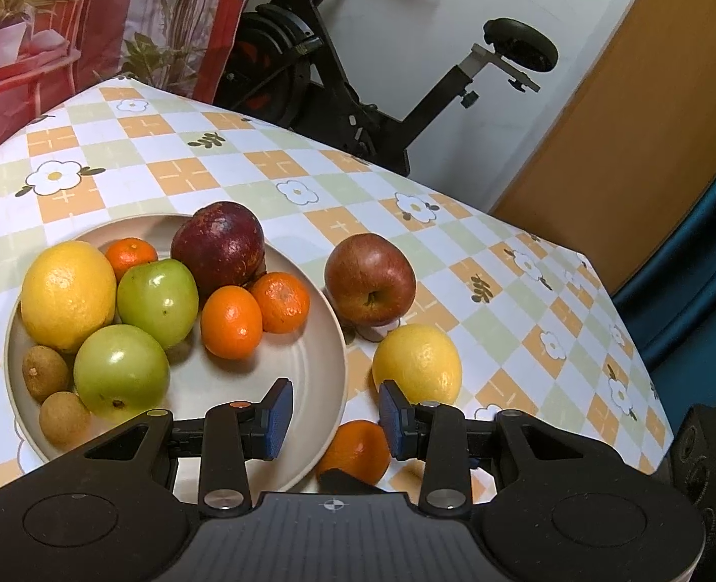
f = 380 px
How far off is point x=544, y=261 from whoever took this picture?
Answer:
I'd estimate 52.7 centimeters.
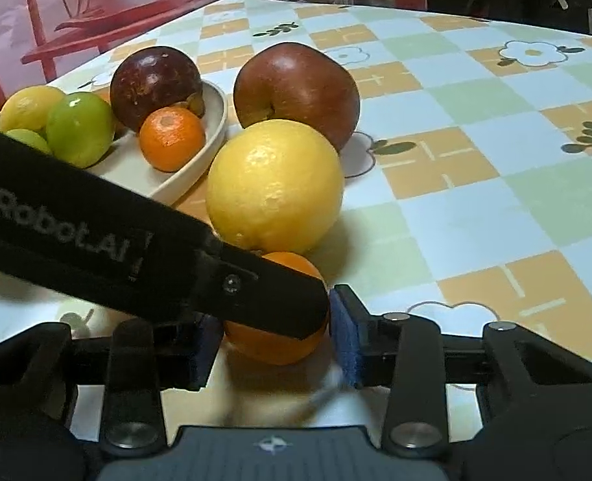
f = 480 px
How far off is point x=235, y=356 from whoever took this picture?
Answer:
I'd estimate 17.3 centimeters.
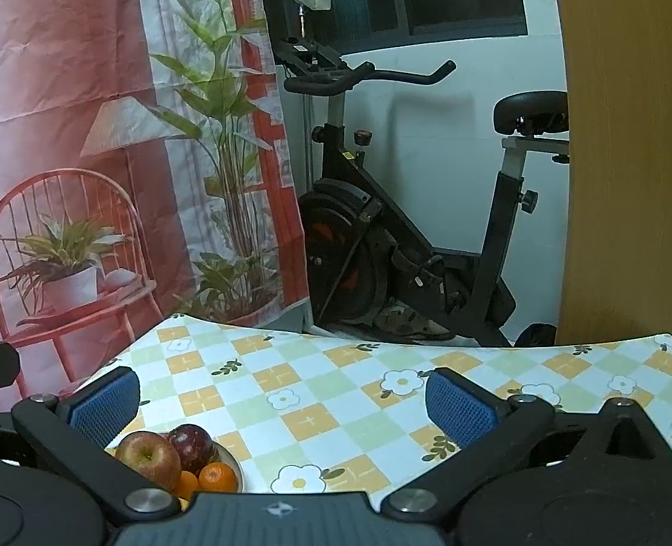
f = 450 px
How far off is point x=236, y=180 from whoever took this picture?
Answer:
I'd estimate 121.1 centimeters.
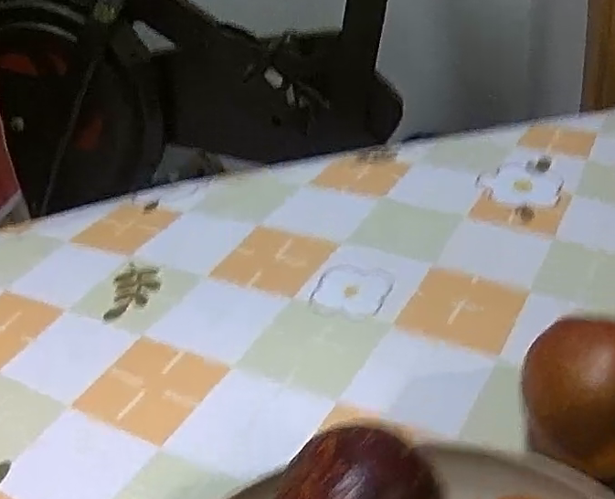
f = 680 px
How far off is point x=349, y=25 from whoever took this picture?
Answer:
I'd estimate 99.7 centimeters.
